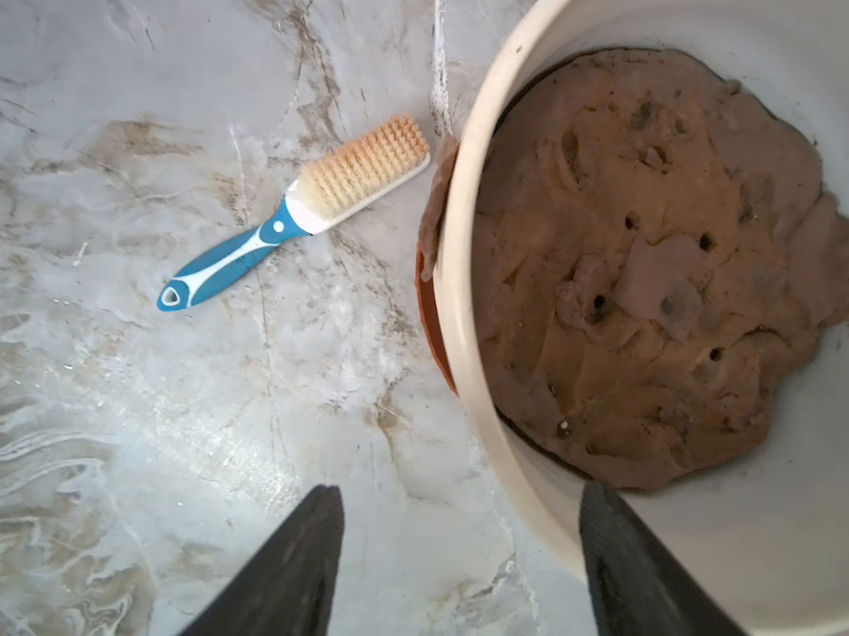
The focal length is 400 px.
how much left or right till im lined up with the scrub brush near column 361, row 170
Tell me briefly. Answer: About 6.2 cm left.
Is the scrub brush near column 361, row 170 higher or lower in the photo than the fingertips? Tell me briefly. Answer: The scrub brush near column 361, row 170 is higher in the photo.
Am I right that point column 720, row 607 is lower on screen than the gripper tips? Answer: Yes.
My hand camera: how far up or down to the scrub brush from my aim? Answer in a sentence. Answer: The scrub brush is 3.3 cm up.
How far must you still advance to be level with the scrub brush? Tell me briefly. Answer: 17.5 cm along the approach axis.
